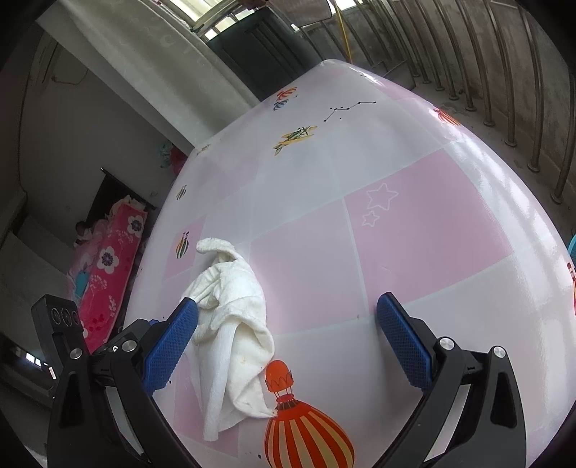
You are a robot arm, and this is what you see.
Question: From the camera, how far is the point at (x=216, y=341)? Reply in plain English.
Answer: By my estimate, the point at (x=216, y=341) is 12.6cm from the camera.

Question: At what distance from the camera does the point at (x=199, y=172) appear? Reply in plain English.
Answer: Measured from the camera, the point at (x=199, y=172) is 48.5cm away.

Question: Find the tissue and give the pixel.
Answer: (x=234, y=324)

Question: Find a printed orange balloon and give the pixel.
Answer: (x=302, y=425)

